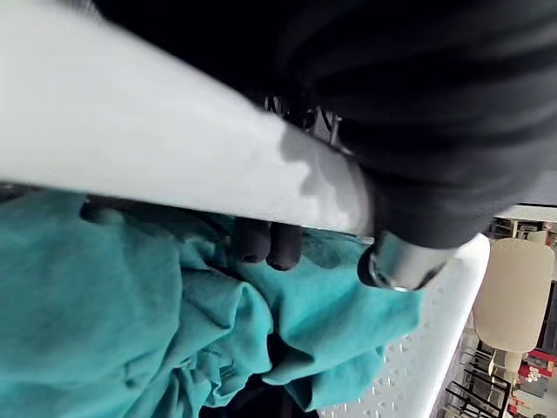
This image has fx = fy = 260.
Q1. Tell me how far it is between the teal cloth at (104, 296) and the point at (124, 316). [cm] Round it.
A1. 1

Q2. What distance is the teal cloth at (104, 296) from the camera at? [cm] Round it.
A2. 8

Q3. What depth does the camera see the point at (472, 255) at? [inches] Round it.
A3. 7

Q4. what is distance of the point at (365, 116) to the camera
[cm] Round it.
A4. 5

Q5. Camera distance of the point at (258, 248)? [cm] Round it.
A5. 10

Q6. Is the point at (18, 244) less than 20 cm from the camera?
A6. yes

